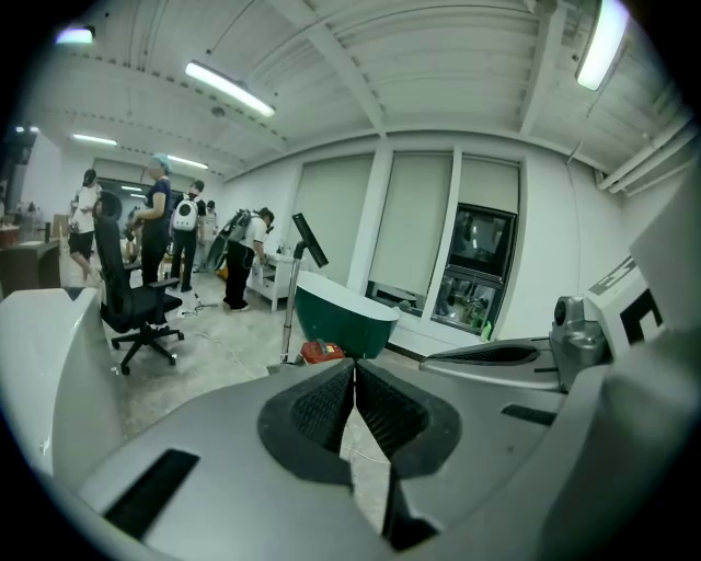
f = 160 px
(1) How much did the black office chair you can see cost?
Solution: Can't tell from the photo.
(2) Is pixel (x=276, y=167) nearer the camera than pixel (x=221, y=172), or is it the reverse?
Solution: When pixel (x=276, y=167) and pixel (x=221, y=172) are compared by distance to the camera, the closer is pixel (x=276, y=167).
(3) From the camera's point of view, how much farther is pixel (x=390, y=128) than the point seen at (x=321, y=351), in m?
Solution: Subtracting the depth of the point seen at (x=321, y=351) from that of pixel (x=390, y=128) gives 0.76 metres.
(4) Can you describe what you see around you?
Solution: I see a bright white room with long ceiling lights and several tall windows with blinds along the wall. A green and white tub stands on the floor ahead, with a black office chair to the left and a group of people standing behind it. My gripper's grey jaws with black textured pads fill the foreground.
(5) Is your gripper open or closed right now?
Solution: It looks closed or very nearly so, with the tips of the jaws meeting.
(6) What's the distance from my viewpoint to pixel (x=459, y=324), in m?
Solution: The camera sees pixel (x=459, y=324) at a depth of 1.75 metres.
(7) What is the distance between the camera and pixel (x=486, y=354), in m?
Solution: In this image, the depth of pixel (x=486, y=354) is roughly 0.11 metres.
